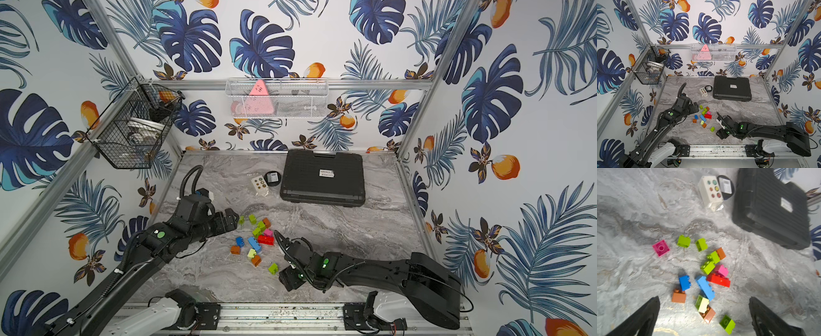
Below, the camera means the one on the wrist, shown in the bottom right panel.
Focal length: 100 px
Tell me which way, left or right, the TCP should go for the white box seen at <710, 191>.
Right, judging by the image.

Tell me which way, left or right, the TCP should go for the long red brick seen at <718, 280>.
Right, judging by the image.

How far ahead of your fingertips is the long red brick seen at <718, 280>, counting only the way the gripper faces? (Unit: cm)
Looks like 14.7 cm.

